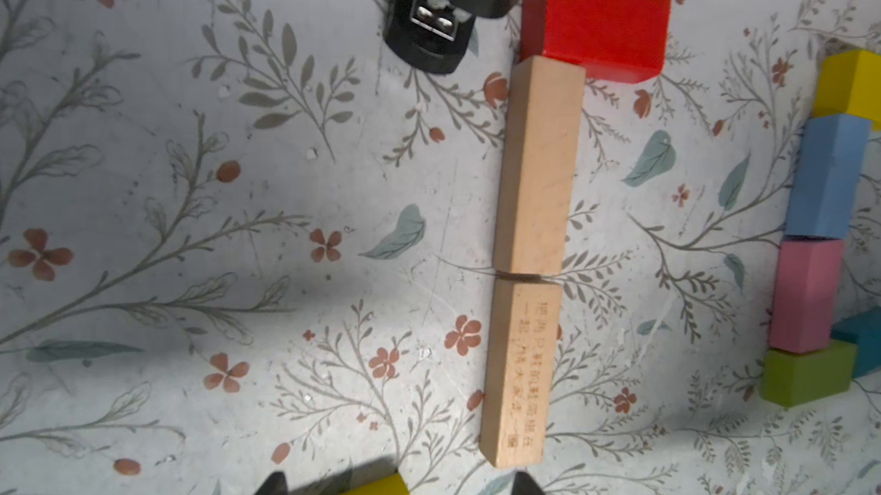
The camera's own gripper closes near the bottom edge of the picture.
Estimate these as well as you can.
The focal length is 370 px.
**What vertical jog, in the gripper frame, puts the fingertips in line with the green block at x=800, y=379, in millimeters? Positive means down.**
59

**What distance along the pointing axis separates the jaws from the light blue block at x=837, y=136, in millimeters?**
143

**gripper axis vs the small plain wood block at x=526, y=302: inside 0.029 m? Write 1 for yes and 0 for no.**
0

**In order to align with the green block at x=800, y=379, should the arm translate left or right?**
right

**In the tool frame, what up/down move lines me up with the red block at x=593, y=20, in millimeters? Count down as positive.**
-106

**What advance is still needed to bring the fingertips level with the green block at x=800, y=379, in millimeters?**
107

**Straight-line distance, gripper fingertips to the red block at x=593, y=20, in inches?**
6.5

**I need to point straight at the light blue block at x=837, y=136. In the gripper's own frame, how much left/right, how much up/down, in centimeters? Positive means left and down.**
(-23.1, -6.3)

